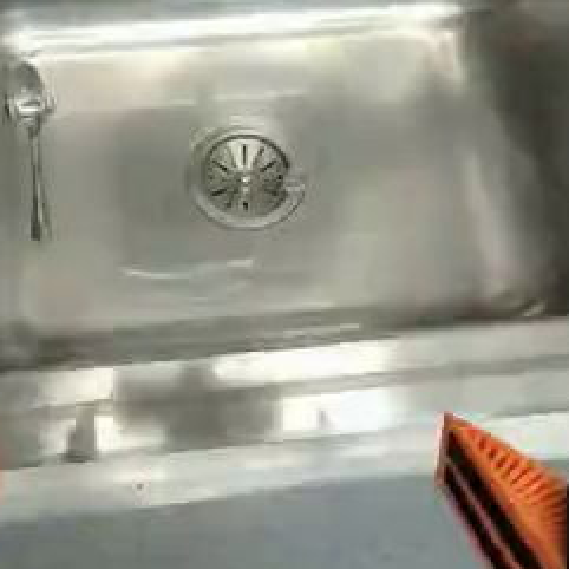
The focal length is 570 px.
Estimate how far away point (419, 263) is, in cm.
50.3
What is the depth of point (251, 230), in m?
0.516
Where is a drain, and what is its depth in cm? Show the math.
Position in the image: (244, 185)
Opposite edges: (217, 132), (264, 225)
Size in pixels = sqrt((264 - 217)^2 + (225 - 132)^2) = 104 px
Physical size ≈ 10.2 cm
Depth = focal length * physical size / size in pixels = 570 * 10.2 / 104 = 55.9 cm
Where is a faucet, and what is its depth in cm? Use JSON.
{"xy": [29, 107], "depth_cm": 52.8}
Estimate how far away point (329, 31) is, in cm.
56.5
